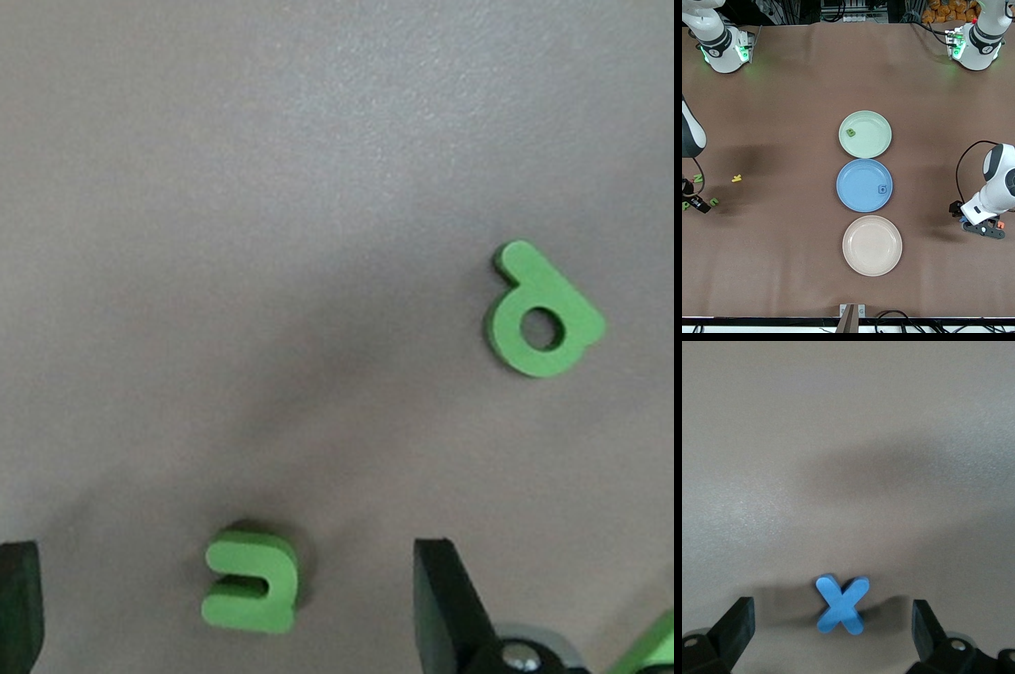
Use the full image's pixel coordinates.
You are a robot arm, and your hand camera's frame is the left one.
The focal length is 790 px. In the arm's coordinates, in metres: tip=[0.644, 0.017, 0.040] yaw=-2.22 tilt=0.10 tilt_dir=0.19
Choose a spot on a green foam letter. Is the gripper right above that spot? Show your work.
Green foam letter: at (249, 578)
Spot straight below the gripper: (249, 496)
Gap right in the image ≈ -0.001 m
Gap up in the image ≈ -0.023 m
Image right, in the arm's axes = (cos(yaw), sin(yaw)) = (cos(-2.22), sin(-2.22)) = (-0.605, -0.797)
Image up, in the arm's axes = (-sin(yaw), cos(yaw)) = (0.797, -0.605)
Move = gap right × image right + gap up × image up = -0.001 × (-0.605, -0.797) + (-0.023) × (0.797, -0.605) = (-0.018, 0.015) m
New position = tip + move = (0.644, 0.017) + (-0.018, 0.015) = (0.626, 0.032) m
Length of the move = √((-0.018)² + 0.015²) = 0.023 m
Lined up (within 0.02 m)? 0.023 ≥ 0.02, so no
